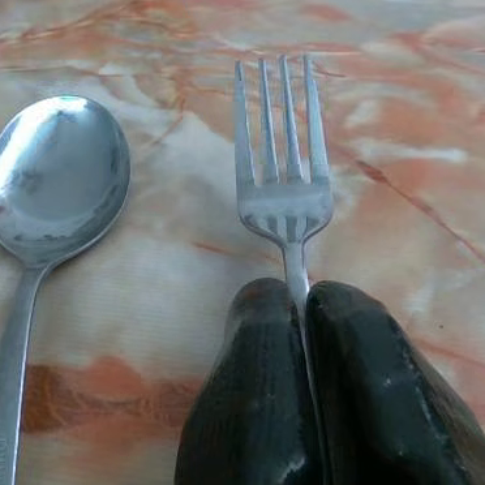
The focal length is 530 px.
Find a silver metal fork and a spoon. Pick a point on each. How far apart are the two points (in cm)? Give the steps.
Silver metal fork: pixel (287, 209), depth ≈ 13.6 cm
Spoon: pixel (55, 189), depth ≈ 14.6 cm
Difference in the image plane ≈ 6.4 cm
Depth difference = 14.6 − 13.6 = 1.0 cm
Straight-line distance = √(difference in the image plane² + depth difference²) = √(6.4² + 1.0²) = 6.5 cm
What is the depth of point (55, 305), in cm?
12.9
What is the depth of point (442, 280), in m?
0.135
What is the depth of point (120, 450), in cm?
10.5
